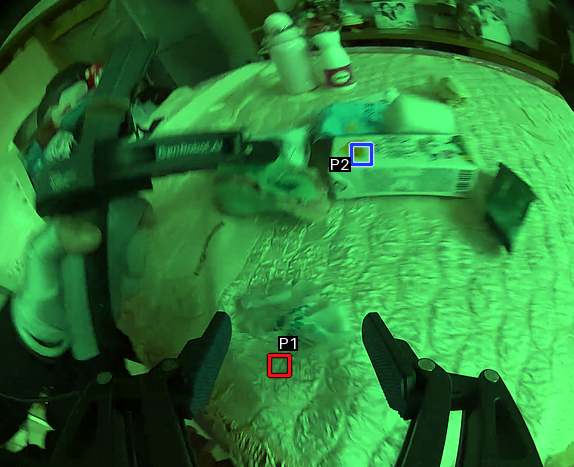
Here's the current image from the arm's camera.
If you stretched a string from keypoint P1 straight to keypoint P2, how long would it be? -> 16.4 centimeters or so.
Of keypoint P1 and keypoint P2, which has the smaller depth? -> Keypoint P1 is nearer the lens.
